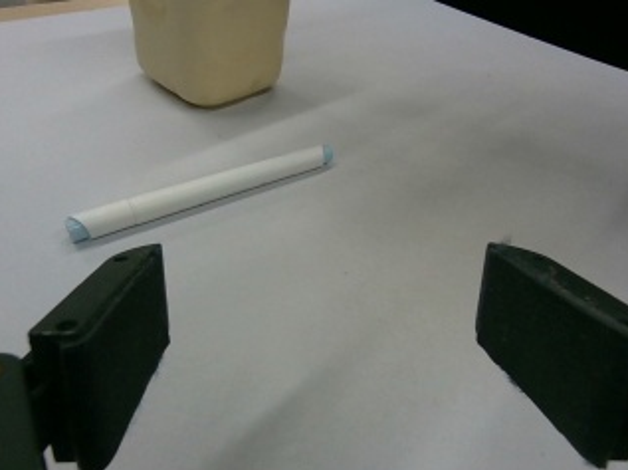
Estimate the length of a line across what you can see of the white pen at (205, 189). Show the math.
Real size ~ 14.3 cm
Edge pixels: (67, 231), (329, 153)
Apparent size = sqrt((329 - 67)**2 + (231 - 153)**2) = 273 px
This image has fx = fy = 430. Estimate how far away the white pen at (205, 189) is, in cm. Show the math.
Distance from the camera = focal length * real size / apparent size = 430 * 14.3 / 273 = 22.5 cm
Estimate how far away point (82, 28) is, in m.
0.361
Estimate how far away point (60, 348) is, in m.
0.062
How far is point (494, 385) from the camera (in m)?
0.166
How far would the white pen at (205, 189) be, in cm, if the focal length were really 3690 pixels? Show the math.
Distance from the camera = focal length * real size / apparent size = 3690 * 14.3 / 273 = 193.3 cm
